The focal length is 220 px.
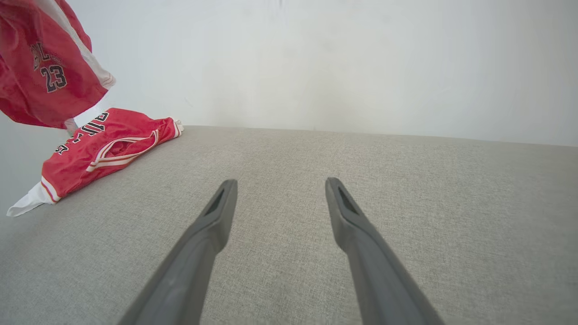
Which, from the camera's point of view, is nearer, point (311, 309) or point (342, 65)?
point (311, 309)

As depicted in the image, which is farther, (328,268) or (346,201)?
(328,268)

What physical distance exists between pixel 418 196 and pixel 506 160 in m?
0.157

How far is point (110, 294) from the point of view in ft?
0.670

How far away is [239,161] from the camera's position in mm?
349

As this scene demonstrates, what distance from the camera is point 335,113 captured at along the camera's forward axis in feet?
1.939

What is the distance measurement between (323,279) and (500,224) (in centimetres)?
17.4

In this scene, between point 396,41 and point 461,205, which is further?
point 396,41

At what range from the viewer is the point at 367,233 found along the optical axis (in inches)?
3.04

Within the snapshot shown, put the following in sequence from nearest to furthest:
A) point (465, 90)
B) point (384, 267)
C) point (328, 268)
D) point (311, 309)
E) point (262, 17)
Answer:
point (384, 267)
point (311, 309)
point (328, 268)
point (465, 90)
point (262, 17)

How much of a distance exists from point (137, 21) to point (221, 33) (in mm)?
325

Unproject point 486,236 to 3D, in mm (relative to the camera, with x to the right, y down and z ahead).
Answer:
(176, 51, 190)

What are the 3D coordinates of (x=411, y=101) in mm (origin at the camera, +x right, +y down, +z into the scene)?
(282, -183, 506)

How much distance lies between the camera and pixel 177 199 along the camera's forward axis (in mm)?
290

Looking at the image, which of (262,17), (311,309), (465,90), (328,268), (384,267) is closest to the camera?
(384,267)

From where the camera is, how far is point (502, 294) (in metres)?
0.153

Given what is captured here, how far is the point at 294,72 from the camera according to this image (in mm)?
573

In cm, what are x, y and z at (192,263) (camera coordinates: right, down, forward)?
(-3.1, 2.7, 6.9)

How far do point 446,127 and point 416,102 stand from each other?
9.5 centimetres

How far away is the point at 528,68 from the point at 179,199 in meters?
0.663

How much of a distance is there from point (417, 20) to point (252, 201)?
48.4cm

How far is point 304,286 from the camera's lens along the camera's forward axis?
0.595 ft

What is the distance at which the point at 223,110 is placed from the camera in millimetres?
724
